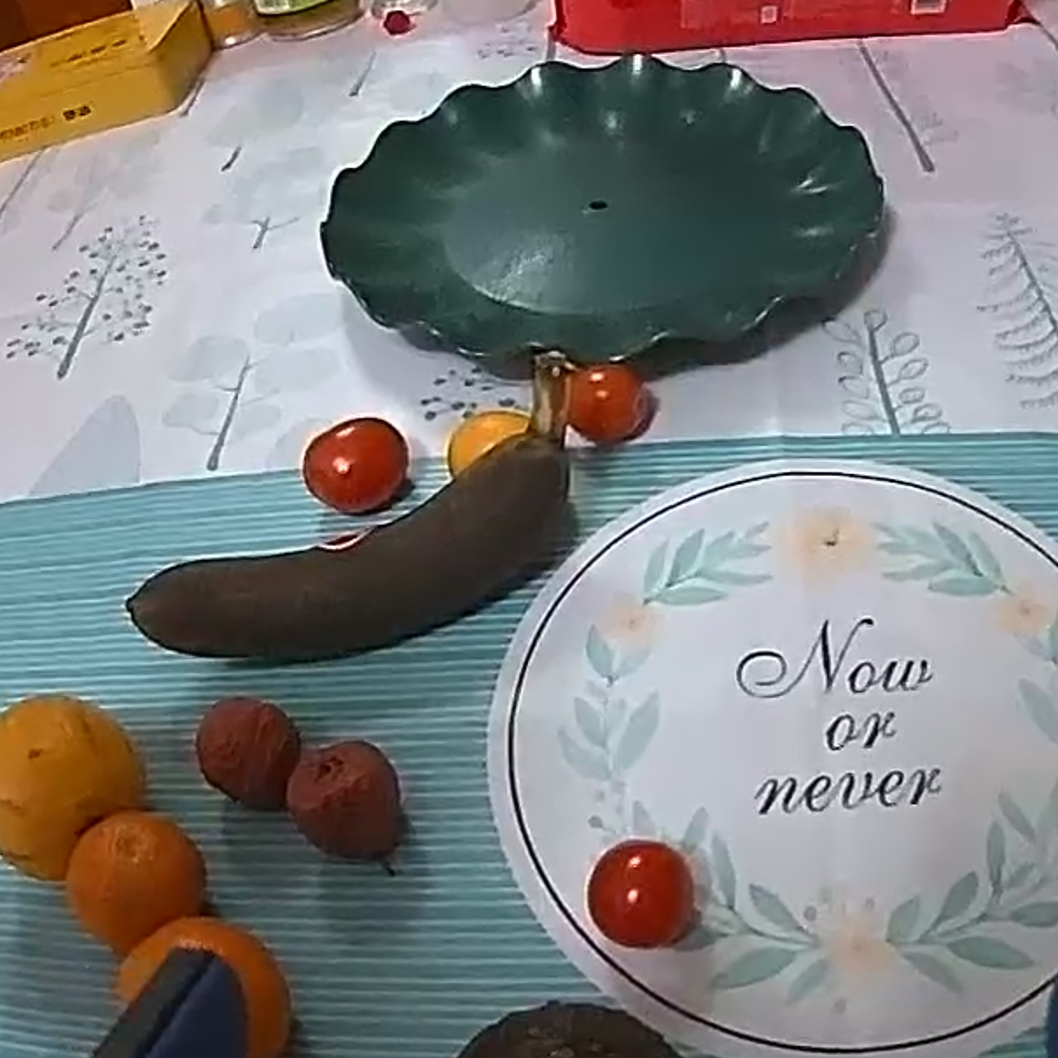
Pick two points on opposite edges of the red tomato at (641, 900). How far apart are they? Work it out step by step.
Physical size: about 2.7 cm
Opposite edges: (641, 840), (641, 946)
Size in pixels = 946 - 840 = 106 px
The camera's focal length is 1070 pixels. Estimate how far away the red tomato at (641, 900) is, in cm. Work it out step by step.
Distance from the camera = focal length * physical size / size in pixels = 1070 * 2.7 / 106 = 27.3 cm
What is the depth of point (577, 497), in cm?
35.7
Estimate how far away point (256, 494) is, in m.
0.368
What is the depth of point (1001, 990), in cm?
25.9
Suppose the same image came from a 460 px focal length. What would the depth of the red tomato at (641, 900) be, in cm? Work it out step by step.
Distance from the camera = focal length * physical size / size in pixels = 460 * 2.7 / 106 = 11.7 cm
